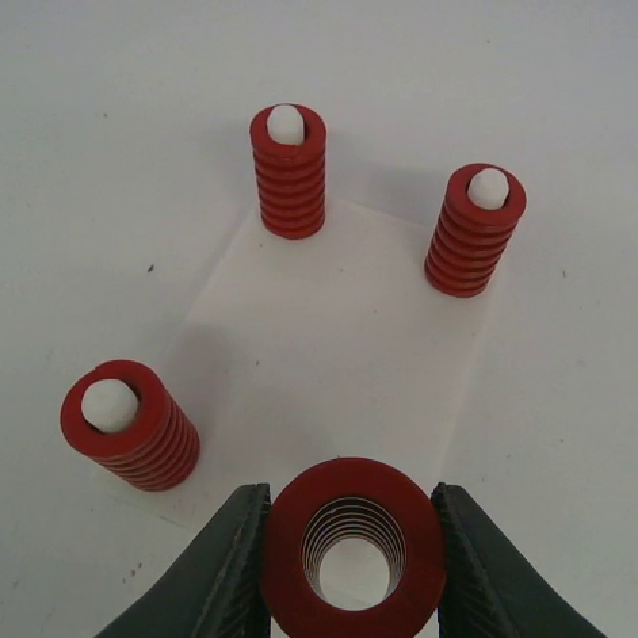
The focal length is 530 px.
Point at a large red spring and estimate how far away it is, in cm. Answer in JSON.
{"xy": [290, 169], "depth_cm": 20.6}
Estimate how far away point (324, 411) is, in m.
0.212
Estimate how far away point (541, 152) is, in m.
0.295
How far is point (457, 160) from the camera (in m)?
0.289
